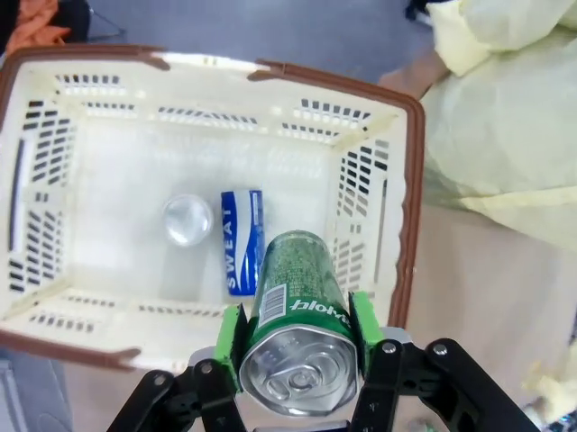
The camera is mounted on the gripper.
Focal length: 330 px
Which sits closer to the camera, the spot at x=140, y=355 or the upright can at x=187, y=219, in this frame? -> Should be the spot at x=140, y=355.
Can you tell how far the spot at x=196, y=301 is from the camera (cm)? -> 41.7 centimeters, roughly.
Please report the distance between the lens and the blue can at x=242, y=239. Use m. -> 0.391 meters.
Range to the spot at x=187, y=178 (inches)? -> The spot at x=187, y=178 sits about 16.3 inches away.
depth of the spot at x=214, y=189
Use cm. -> Looks like 42.5 centimeters.
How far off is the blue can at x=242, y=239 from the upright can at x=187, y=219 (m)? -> It's about 0.074 meters.
